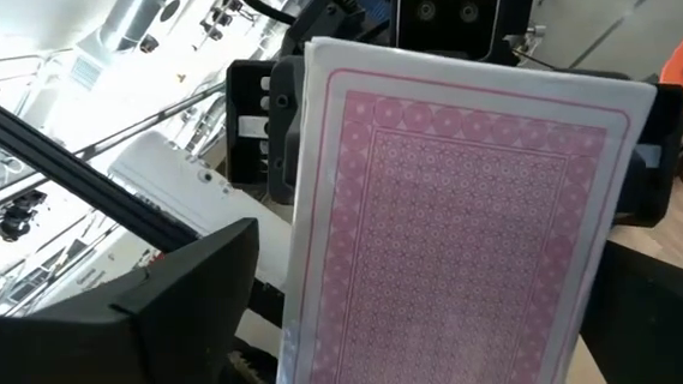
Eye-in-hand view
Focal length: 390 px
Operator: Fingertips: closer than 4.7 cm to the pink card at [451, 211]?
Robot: yes
